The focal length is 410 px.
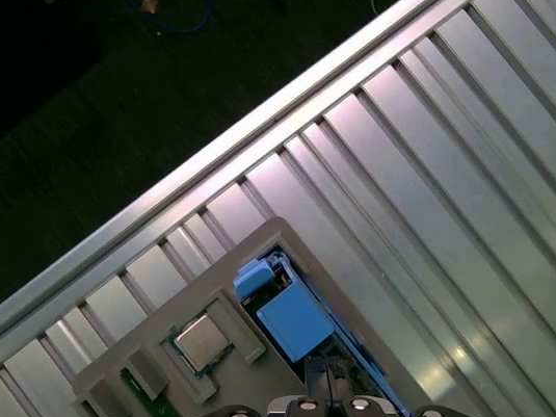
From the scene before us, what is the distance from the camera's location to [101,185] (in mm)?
1150

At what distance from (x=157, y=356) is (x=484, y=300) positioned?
0.848ft

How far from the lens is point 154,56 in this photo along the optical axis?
1.17 meters

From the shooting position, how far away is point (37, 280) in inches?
13.00

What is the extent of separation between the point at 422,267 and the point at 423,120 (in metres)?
0.12

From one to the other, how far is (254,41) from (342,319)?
3.364 ft

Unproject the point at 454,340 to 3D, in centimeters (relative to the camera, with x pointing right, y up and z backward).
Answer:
(14.0, -10.5, -31.9)

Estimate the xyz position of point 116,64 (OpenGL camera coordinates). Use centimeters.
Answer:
(-45.3, 40.4, -116.9)

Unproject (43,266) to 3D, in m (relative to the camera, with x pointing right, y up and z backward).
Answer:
(-0.640, -0.159, -1.150)

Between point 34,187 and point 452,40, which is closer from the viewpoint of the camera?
point 452,40

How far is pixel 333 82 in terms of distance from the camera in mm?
337

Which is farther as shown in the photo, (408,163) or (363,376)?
(408,163)

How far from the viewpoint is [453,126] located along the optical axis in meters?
0.33

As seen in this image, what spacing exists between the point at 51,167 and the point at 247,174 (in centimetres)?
102.4

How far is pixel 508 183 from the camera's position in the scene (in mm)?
323

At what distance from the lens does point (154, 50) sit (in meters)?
1.17

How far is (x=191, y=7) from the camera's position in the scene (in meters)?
1.18

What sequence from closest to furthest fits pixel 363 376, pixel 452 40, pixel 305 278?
pixel 363 376, pixel 305 278, pixel 452 40

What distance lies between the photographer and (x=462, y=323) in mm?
319

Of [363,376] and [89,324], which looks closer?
[363,376]

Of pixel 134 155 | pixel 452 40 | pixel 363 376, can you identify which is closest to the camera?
pixel 363 376

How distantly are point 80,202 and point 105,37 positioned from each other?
1.540ft

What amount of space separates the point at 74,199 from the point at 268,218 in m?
0.99
